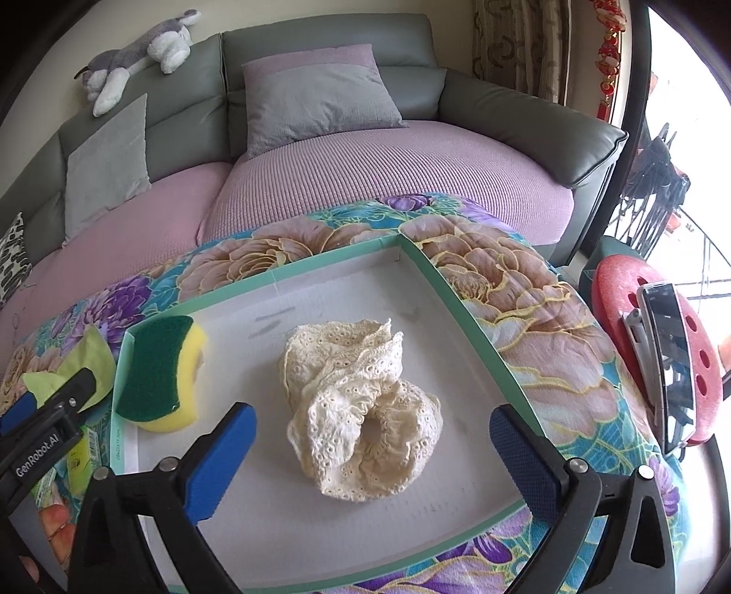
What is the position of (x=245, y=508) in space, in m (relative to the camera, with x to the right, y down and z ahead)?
(-0.081, 0.120, 0.140)

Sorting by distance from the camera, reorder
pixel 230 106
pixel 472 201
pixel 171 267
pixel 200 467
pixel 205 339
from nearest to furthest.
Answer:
1. pixel 200 467
2. pixel 205 339
3. pixel 171 267
4. pixel 472 201
5. pixel 230 106

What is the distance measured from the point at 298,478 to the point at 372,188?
15.47 inches

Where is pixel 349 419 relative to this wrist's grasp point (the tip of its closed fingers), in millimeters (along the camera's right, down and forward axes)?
(-12, 14, 12)

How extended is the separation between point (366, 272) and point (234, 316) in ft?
0.426

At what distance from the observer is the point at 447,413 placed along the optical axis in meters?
0.174

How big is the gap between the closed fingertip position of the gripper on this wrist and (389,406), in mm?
30

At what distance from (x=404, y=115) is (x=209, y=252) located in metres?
0.807

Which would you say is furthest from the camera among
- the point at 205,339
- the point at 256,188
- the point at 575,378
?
the point at 256,188

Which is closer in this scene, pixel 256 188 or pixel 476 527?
pixel 476 527

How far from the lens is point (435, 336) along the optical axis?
211mm

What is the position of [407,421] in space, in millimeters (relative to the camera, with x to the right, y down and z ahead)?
(20, 53, 145)

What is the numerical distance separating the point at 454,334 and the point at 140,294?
14.57 inches

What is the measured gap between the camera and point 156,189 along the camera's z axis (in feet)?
1.728

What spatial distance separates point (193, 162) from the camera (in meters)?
0.653

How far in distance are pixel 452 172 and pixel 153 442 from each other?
21.86 inches

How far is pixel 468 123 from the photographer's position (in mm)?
671

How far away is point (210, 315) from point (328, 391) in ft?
0.523

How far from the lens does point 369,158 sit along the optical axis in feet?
1.492

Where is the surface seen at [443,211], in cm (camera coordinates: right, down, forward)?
(9.1, -13.9, 32.5)

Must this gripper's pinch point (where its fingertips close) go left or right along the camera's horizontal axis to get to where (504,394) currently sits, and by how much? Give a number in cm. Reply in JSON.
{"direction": "right", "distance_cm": 8.5}

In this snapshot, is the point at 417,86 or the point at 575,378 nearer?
the point at 575,378

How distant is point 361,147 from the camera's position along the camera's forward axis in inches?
19.46

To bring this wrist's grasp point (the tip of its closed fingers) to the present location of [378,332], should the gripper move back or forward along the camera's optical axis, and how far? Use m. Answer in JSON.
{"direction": "forward", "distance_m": 0.041}

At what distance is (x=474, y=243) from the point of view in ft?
0.913

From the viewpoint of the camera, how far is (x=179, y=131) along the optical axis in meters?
0.574

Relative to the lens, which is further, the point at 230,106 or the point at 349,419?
the point at 230,106
